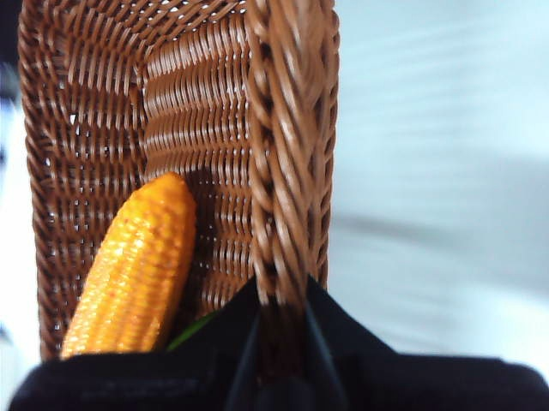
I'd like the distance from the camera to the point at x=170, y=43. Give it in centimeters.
22.0 cm

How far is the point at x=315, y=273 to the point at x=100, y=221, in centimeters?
16.1 cm

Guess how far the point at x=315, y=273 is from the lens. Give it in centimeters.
12.3 cm

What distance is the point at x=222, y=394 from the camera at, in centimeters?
6.4 cm

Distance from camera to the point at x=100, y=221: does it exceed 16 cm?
Yep

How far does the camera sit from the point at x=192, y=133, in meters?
0.206 m

